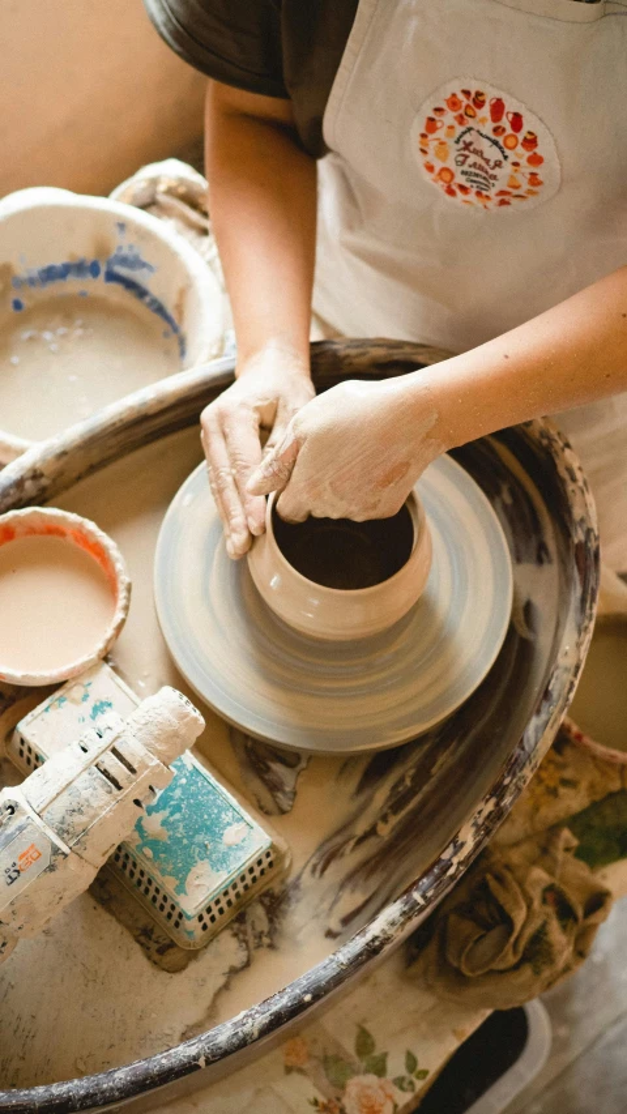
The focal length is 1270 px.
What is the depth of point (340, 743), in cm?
107.3
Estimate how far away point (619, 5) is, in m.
0.925
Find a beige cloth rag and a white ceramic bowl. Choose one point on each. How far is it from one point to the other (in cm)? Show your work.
Beige cloth rag: at (511, 925), depth ~ 124.6 cm
White ceramic bowl: at (335, 601), depth ~ 103.8 cm
Gap in the image plane ~ 36.9 cm
Depth gap = 124.6 - 103.8 = 20.8 cm
Total distance = sqrt(gap in the image plane**2 + depth gap**2) = sqrt(36.9**2 + 20.8**2) = 42.4 cm
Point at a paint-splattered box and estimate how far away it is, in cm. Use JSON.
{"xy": [173, 829], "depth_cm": 102.2}
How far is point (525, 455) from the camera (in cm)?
122.9
